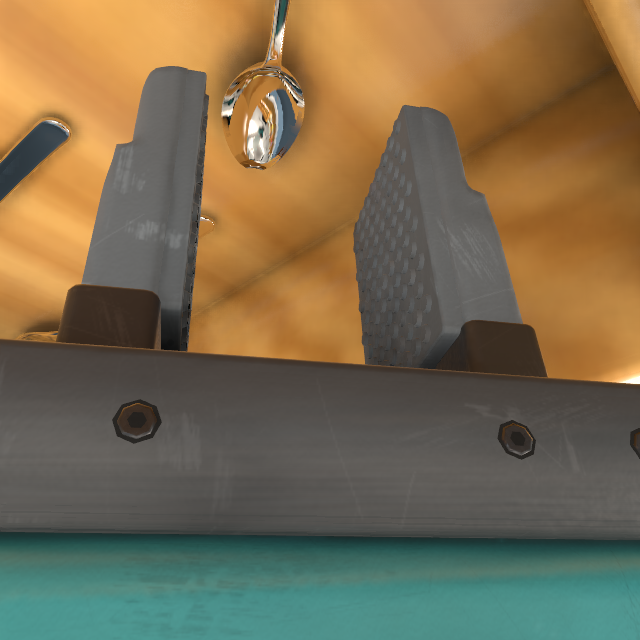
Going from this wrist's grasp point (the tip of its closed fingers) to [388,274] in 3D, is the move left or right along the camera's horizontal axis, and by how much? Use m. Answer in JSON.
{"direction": "right", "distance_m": 0.019}

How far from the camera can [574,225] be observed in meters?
0.19

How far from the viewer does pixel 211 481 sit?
6.0 cm

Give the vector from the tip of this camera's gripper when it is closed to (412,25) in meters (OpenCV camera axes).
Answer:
(0.036, -0.062, 0.067)

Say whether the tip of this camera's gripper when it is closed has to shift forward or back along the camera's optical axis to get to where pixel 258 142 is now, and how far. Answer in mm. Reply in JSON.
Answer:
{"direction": "forward", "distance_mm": 99}

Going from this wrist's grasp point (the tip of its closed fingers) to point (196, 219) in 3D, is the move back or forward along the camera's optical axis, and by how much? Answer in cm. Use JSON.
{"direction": "back", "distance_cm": 3.5}

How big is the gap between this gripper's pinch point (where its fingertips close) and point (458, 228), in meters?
0.04

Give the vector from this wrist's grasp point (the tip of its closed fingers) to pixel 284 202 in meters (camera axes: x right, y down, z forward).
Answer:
(-0.009, -0.018, 0.132)

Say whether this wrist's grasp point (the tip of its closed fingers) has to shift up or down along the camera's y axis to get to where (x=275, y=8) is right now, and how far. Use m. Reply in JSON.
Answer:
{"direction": "up", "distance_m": 0.058}

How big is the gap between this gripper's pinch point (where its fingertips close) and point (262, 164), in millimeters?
107

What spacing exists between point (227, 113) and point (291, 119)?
2.3 centimetres

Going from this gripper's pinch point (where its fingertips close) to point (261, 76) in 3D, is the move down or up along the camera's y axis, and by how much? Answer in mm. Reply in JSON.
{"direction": "up", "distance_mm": 49}

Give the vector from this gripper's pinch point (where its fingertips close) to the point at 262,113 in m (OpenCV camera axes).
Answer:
(-0.015, -0.042, 0.091)

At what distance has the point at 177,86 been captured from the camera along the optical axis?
10.3cm

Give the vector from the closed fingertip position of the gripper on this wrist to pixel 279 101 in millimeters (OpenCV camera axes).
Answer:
(-8, -44, 86)

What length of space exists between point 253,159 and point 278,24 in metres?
0.06

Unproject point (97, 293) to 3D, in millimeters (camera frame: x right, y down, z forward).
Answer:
(-28, -3, 76)

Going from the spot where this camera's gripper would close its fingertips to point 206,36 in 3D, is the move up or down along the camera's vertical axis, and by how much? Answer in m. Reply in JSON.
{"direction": "up", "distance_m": 0.059}

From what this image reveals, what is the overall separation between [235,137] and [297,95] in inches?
1.14

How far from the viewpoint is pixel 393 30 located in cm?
19.5
